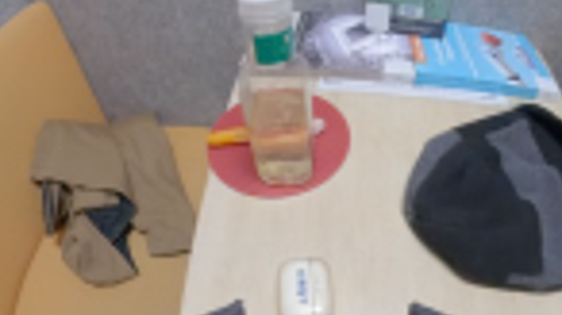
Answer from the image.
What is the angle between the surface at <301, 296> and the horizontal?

3 degrees

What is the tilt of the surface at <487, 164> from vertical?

59 degrees

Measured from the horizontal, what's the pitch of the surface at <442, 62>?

1 degree

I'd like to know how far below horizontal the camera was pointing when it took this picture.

49 degrees

